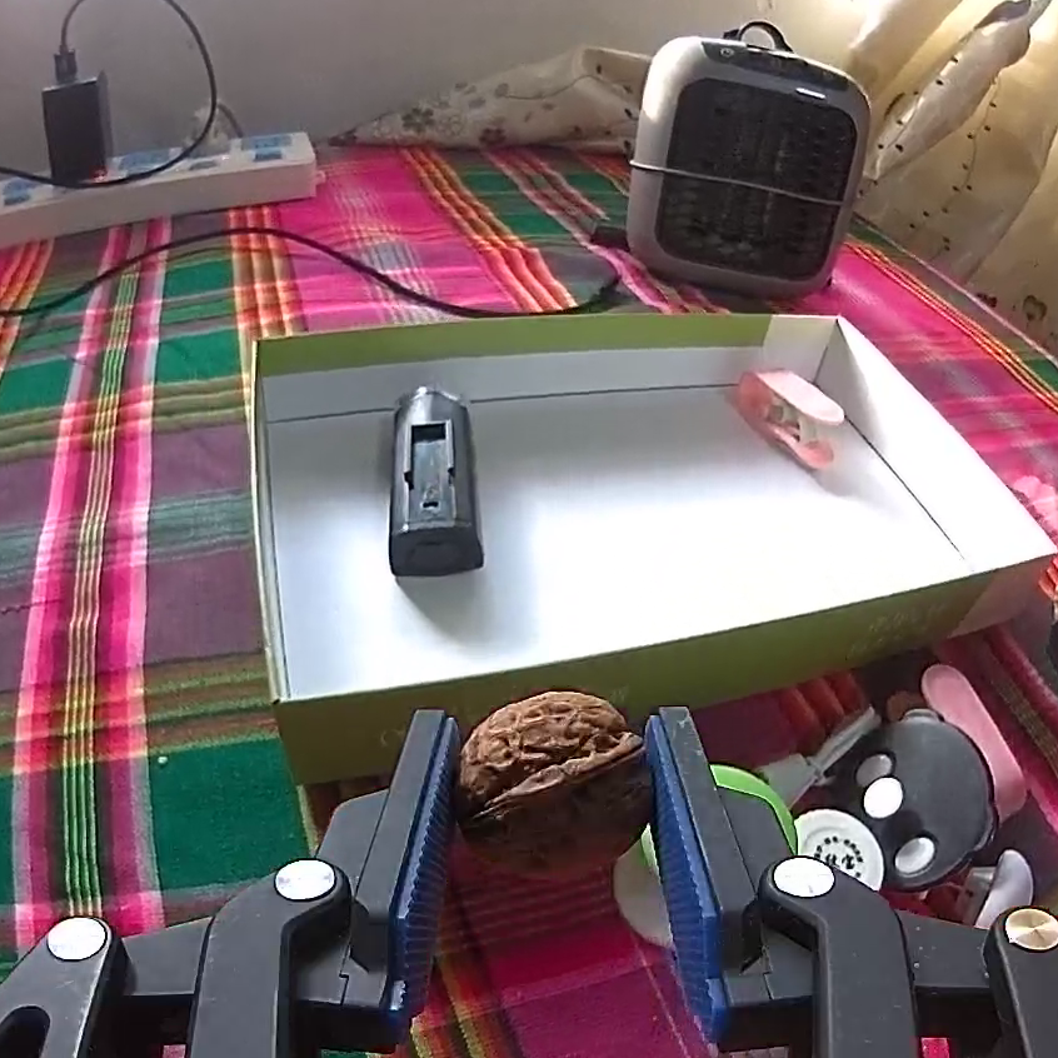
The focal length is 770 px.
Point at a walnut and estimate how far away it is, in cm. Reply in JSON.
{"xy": [552, 777], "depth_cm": 10.3}
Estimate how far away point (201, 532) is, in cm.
22.1
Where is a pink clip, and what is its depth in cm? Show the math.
Position in the image: (788, 410)
Endpoints: (741, 376), (826, 437)
Size in pixels = √((826 − 741)² + (437 − 376)²) = 105 px
Physical size ≈ 4.1 cm
Depth = focal length × physical size / size in pixels = 770 × 4.1 / 105 = 30.1 cm
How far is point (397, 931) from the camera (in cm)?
7.1
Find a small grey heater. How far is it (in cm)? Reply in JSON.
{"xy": [753, 144], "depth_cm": 33.5}
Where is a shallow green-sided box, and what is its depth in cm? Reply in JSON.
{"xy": [663, 562], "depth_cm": 23.7}
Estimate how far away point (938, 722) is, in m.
0.171
